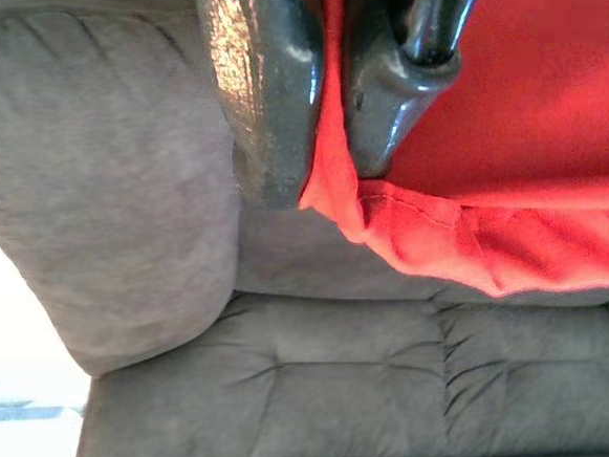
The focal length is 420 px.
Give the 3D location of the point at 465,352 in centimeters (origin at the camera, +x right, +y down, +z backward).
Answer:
(36.6, 28.1, -93.5)

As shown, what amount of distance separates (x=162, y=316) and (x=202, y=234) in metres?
0.19

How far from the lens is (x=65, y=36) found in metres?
0.29

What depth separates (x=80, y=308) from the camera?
543 mm

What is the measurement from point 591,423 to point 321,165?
1.17 metres

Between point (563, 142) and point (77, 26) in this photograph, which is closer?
point (563, 142)

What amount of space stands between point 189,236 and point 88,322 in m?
0.23

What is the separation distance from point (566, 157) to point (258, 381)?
0.78 metres

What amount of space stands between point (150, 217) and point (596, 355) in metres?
1.06

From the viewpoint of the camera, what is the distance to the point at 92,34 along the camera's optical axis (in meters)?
0.30

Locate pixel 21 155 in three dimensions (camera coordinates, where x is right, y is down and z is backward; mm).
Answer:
(-223, -57, -324)

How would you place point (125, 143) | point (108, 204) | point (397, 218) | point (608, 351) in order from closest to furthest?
point (397, 218) → point (125, 143) → point (108, 204) → point (608, 351)

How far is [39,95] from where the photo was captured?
29.6 centimetres

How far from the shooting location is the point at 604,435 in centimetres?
93.4

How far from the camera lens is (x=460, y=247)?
82 mm

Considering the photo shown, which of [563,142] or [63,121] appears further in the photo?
[63,121]

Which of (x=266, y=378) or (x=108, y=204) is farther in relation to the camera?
(x=266, y=378)

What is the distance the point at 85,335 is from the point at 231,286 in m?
0.24

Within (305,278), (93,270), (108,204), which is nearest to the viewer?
(108,204)

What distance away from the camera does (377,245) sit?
7.9 cm

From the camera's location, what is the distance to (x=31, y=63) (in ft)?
0.95

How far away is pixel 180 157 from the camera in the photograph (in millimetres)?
376

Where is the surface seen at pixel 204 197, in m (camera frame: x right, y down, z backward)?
(-0.107, -0.033, -0.447)
